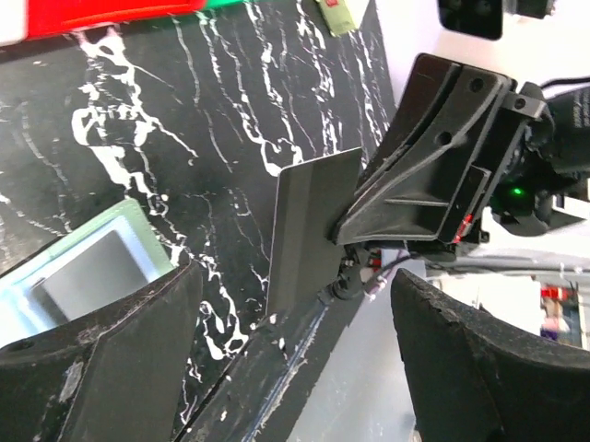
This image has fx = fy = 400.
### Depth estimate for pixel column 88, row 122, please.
8.9 inches

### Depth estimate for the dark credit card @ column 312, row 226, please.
7.7 inches

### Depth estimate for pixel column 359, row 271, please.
20.8 inches

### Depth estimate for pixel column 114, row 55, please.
9.4 inches

